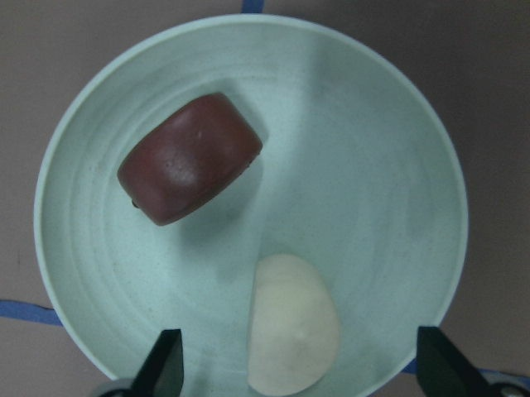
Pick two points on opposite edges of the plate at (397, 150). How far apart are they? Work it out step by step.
Physical size ~ 19.5 cm
Opposite edges: (34, 205), (467, 205)
Size in pixels = 467 - 34 = 433 px
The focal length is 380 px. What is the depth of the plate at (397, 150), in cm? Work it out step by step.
Distance = focal length * physical size / size in pixels = 380 * 19.5 / 433 = 17.1 cm
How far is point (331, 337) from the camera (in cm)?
17.4
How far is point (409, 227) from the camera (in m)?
0.196
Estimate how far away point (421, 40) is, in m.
0.186
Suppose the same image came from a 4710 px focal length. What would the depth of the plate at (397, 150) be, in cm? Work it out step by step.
Distance = focal length * physical size / size in pixels = 4710 * 19.5 / 433 = 212.1 cm
